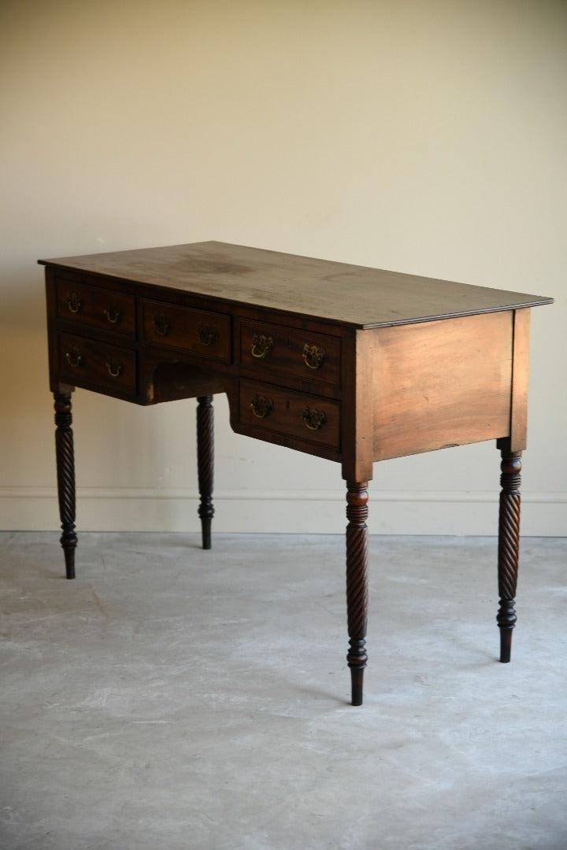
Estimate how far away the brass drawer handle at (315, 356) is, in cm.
299.2
